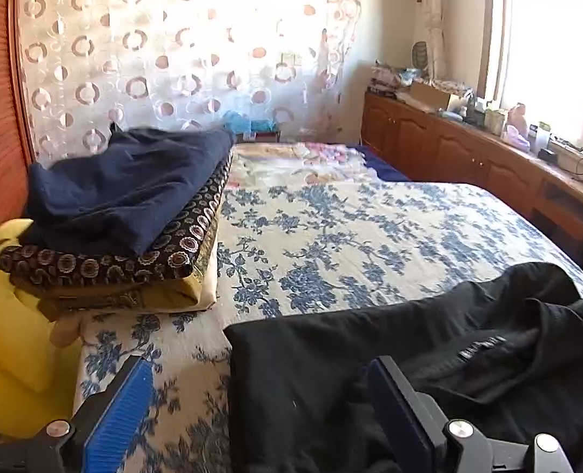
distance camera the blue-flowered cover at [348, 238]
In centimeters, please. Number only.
38
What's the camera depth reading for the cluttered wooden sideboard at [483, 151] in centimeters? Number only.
140
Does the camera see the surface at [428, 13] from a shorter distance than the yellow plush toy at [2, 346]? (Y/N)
N
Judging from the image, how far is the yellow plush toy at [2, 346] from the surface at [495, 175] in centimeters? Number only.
175
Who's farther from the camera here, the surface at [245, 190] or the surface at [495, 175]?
surface at [495, 175]
